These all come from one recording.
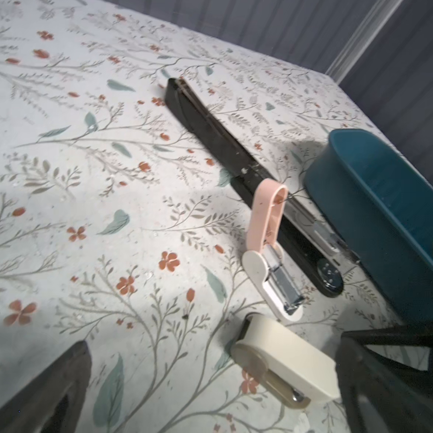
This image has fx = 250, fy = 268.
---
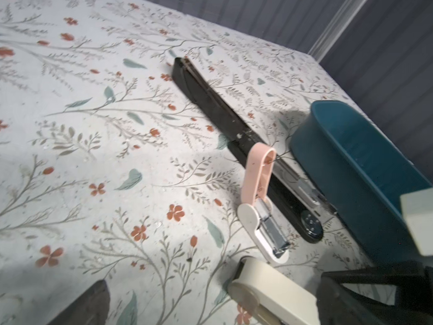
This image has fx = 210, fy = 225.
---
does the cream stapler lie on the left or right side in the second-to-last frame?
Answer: right
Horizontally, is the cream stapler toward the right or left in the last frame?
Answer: right
